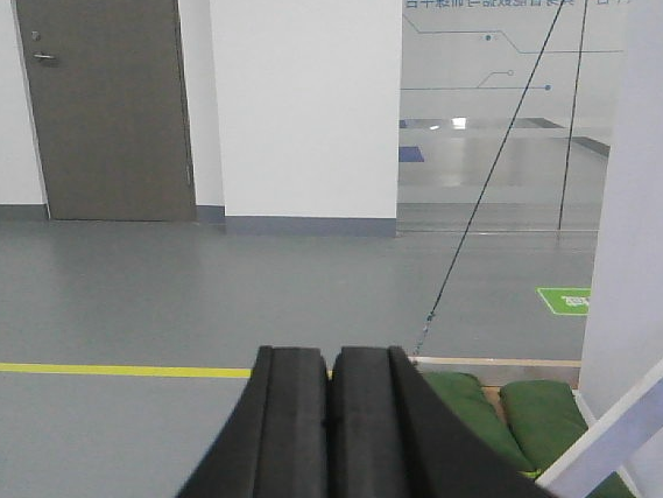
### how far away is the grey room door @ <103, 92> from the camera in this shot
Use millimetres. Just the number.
3239

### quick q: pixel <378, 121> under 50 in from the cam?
no

